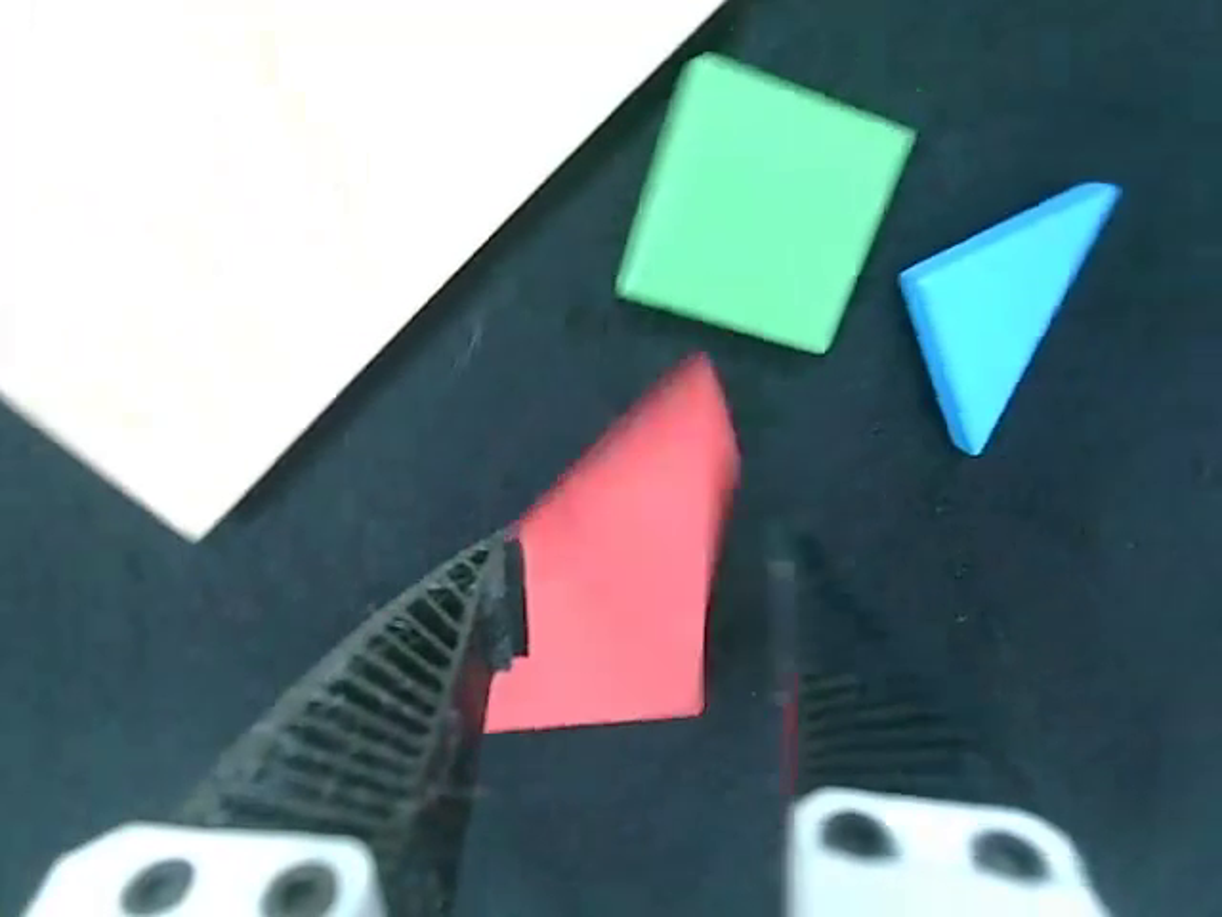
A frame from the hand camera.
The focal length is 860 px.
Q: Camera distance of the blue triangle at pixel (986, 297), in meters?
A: 0.143 meters.
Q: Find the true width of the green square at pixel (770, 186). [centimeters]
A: 3.7 centimeters.
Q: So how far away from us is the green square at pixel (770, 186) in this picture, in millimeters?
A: 133 millimeters.
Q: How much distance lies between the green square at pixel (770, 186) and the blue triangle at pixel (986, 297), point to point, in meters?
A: 0.041 meters.
